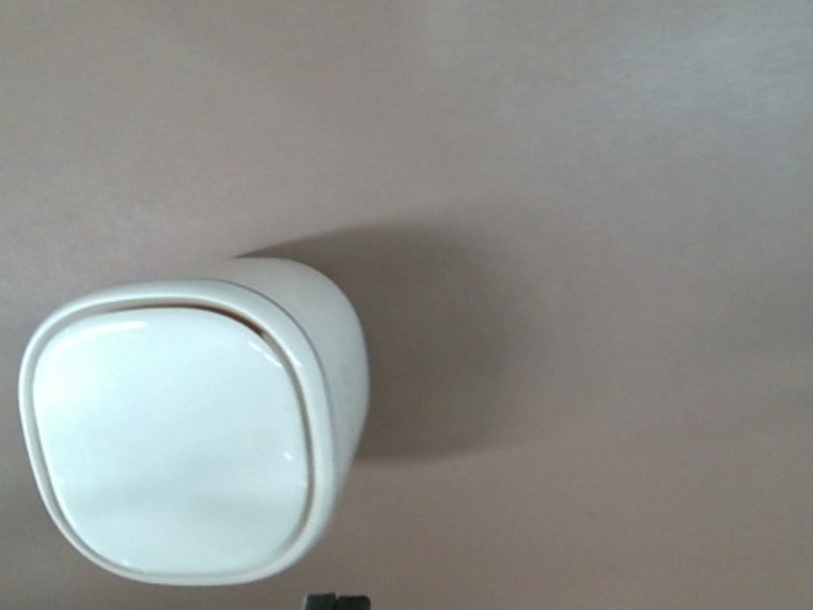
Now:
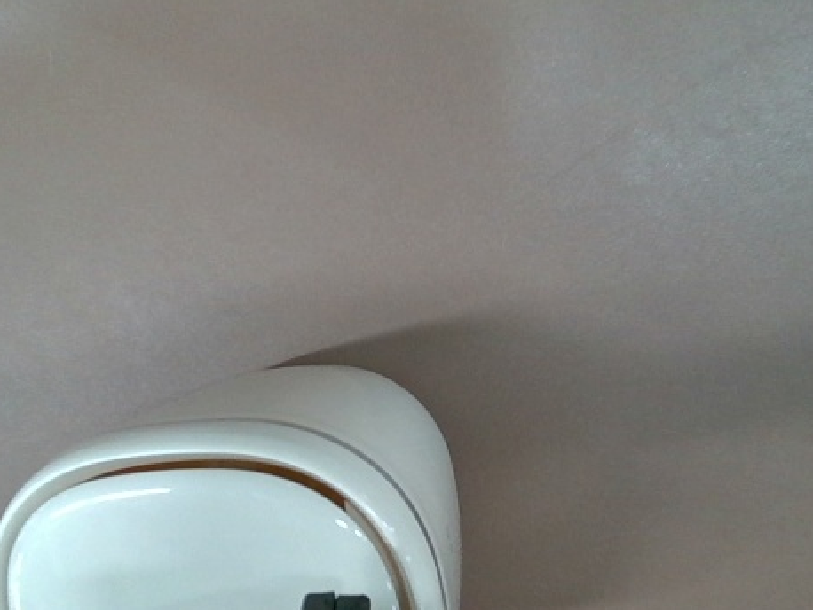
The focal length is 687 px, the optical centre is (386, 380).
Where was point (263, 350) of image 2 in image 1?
[220, 246]
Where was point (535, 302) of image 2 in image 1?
[430, 212]
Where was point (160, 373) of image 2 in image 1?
[139, 264]
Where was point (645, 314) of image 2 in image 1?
[512, 224]
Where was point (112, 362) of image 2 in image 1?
[100, 255]
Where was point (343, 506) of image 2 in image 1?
[260, 334]
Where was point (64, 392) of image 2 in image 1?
[61, 279]
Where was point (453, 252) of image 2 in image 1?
[368, 172]
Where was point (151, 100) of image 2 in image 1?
[129, 40]
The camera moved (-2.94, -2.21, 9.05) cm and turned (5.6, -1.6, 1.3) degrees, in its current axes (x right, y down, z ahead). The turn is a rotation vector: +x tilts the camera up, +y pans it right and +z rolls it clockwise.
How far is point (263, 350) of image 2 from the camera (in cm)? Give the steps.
In image 1: (220, 246)
Lens distortion: small
Corrected for the turn = (220, 246) rotated by (-5.6, 1.6, -1.3) degrees = (240, 319)
Shift in y = 319 − 350 = -31 px
Pixels from centre = 319 − 380 = -61 px
Depth = (focal length × move down − pixels from centre × move ahead) / shift = (687 × (-2.21) − (-61) × 9.05) / (-31) = (-1518.27 − (-552.05)) / (-31) = -966.22 / (-31) = 31.2 cm
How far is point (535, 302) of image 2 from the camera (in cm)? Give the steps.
In image 1: (430, 212)
Lens distortion: small
Corrected for the turn = (430, 212) rotated by (-5.6, 1.6, -1.3) degrees = (445, 280)
Shift in x = 445 − 535 = -90 px
Pixels from centre = 445 − 386 = 59 px
Depth = (focal length × move right − pixels from centre × move ahead) / shift = (687 × (-2.94) − 59 × 9.05) / (-90) = (-2019.78 − 533.95) / (-90) = -2553.73 / (-90) = 28.4 cm
